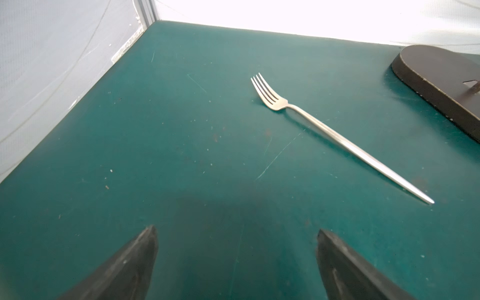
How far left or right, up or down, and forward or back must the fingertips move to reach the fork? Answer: 5.1 cm right; 3.5 cm up; 16.4 cm forward.
